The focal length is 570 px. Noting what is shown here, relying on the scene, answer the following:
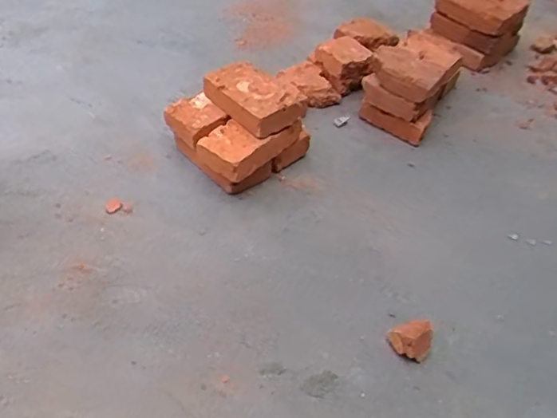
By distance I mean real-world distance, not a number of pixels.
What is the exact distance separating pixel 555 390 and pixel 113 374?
0.659 meters

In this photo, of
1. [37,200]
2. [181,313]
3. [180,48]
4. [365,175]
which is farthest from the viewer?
[180,48]

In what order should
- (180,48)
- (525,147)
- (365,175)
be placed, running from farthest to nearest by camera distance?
(180,48) → (525,147) → (365,175)

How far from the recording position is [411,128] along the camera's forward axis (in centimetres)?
124.6

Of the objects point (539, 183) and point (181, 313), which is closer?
point (181, 313)

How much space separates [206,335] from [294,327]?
13.8cm

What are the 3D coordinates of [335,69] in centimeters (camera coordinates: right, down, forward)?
(13.5, -32.9, 134.8)

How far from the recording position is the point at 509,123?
1377 mm

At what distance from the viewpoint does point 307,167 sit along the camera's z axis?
1.189 m

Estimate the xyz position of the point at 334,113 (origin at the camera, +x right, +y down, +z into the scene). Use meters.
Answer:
(0.131, -0.222, 1.326)

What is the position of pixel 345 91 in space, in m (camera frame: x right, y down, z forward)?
(0.159, -0.281, 1.361)

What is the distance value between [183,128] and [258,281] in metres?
0.350

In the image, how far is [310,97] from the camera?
1.312 metres

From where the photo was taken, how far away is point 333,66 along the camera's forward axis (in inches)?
53.07

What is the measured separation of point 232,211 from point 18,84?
0.643 meters

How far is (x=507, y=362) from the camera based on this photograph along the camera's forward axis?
89.4 centimetres

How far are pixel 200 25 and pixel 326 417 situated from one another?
1156 mm

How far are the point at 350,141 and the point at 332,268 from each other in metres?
0.386

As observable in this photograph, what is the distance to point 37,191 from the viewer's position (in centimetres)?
107.6

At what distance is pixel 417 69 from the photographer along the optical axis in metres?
1.213

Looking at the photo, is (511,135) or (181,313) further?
(511,135)

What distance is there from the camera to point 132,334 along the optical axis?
2.849ft

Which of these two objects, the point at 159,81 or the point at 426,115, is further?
the point at 159,81
